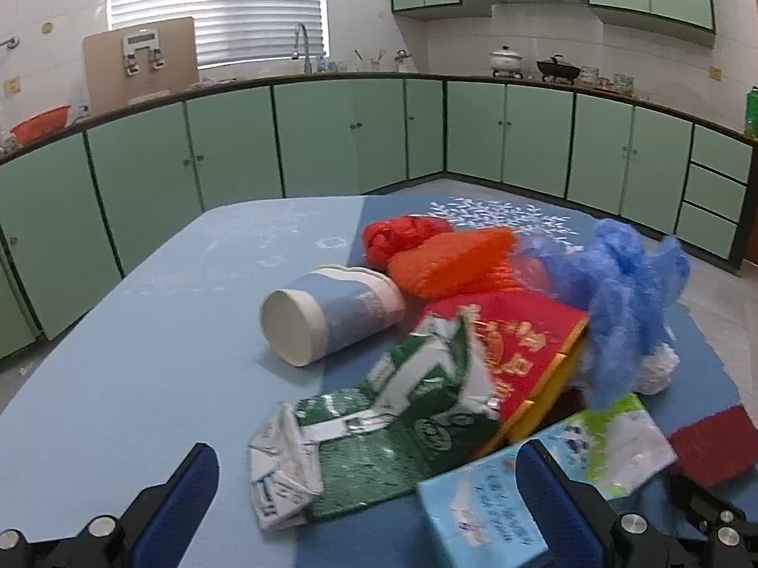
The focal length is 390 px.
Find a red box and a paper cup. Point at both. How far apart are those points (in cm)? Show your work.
Red box: pixel (519, 348), depth ≈ 16.9 cm
Paper cup: pixel (329, 323), depth ≈ 22.6 cm
Gap in the image plane ≈ 9.4 cm
Depth gap = 22.6 − 16.9 = 5.7 cm
Total distance = √(gap in the image plane² + depth gap²) = √(9.4² + 5.7²) = 11.0 cm
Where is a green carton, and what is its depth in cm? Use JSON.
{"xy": [367, 440], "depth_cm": 18.4}
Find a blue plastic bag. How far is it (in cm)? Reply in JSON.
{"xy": [617, 297], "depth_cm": 14.0}
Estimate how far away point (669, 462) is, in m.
0.127
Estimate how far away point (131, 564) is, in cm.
5.7
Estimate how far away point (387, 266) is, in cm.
33.0
